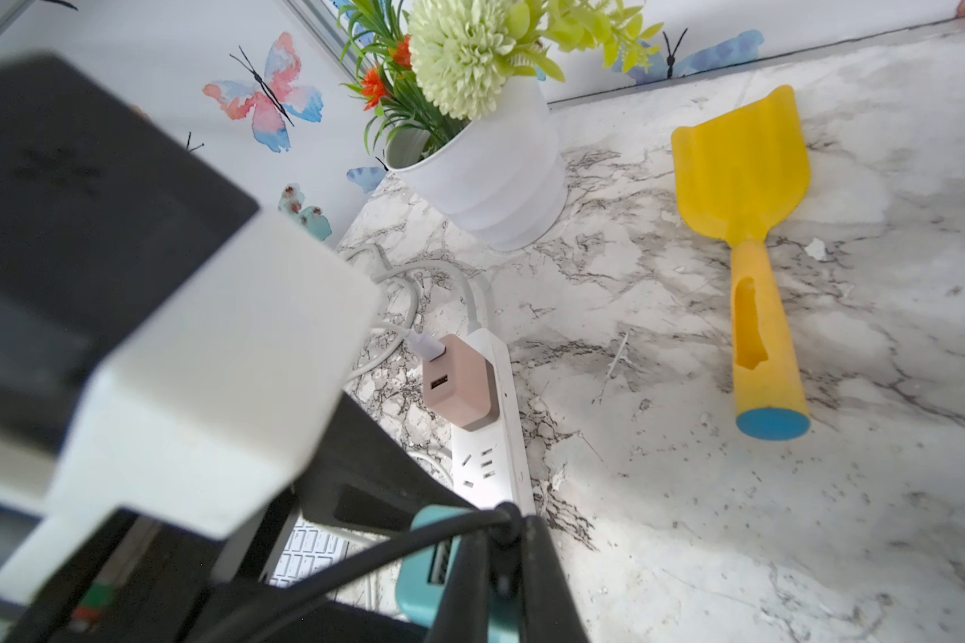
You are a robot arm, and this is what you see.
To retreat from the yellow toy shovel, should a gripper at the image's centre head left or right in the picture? Left.
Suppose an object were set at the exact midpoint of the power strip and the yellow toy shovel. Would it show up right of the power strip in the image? Yes.
